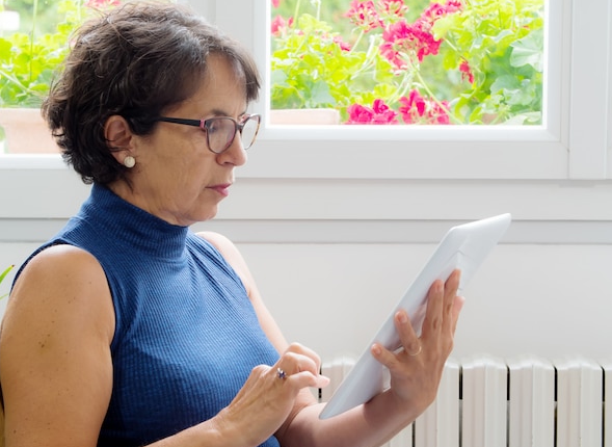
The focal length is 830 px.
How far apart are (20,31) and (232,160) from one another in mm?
1092

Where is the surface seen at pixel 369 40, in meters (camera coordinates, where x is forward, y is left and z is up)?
(2.05, -0.16, 0.45)

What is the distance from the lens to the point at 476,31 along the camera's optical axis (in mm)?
2029

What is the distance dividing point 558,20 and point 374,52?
437 mm

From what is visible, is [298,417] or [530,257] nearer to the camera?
[298,417]

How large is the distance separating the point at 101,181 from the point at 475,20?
1.15 meters

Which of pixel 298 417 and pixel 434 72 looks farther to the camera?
pixel 434 72

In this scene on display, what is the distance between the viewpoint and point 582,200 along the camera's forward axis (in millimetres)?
1894

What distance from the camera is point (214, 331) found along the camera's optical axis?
1274 millimetres

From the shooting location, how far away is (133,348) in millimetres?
1146

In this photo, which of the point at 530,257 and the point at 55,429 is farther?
the point at 530,257

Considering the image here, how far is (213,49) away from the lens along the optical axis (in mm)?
1229

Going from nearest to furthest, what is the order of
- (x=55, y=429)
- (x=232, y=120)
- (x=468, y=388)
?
(x=55, y=429) < (x=232, y=120) < (x=468, y=388)

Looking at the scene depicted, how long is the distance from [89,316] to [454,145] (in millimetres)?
1067

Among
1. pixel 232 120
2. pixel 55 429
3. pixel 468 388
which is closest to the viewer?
pixel 55 429

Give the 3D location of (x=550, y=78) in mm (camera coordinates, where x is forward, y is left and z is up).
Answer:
(1922, -564, 335)

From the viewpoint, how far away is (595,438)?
1.78 metres

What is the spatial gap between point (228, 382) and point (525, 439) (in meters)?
0.85

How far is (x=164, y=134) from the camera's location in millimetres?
1202

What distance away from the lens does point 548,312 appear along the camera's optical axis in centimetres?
191

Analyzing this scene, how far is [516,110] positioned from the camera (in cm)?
202

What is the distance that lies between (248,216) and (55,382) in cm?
91

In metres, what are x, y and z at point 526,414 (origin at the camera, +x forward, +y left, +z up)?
(1.79, -0.47, -0.41)
